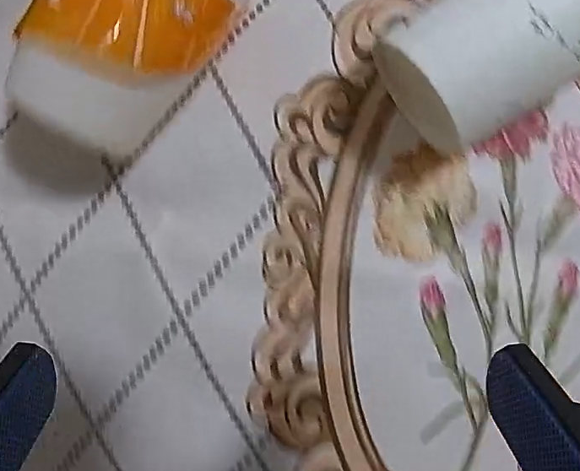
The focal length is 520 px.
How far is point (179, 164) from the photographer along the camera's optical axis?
0.204 m

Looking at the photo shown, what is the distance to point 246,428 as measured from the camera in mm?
200

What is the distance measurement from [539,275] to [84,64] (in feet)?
0.648

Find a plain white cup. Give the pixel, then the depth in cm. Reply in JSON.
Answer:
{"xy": [503, 40], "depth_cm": 15.6}

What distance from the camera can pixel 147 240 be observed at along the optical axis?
0.662 feet

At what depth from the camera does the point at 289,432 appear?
201 mm

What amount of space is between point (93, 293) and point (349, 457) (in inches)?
4.87

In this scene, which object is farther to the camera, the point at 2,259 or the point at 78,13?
the point at 2,259

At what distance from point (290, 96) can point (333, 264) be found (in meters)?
0.070

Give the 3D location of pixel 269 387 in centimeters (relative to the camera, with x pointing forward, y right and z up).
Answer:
(20.1, -0.8, -6.0)

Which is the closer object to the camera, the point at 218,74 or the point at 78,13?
the point at 78,13

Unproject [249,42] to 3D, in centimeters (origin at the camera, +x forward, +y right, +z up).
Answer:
(20.9, -1.7, 8.1)

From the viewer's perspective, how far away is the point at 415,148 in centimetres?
21.0

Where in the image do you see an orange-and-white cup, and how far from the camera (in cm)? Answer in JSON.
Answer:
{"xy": [132, 23], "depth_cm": 14.0}

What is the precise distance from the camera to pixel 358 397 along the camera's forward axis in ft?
0.666

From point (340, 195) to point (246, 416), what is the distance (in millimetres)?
96

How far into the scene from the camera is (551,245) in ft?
0.696

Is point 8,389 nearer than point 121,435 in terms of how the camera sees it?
Yes

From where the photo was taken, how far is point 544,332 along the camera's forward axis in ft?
0.686

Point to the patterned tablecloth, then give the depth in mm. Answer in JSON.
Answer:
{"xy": [191, 301], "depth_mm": 201}
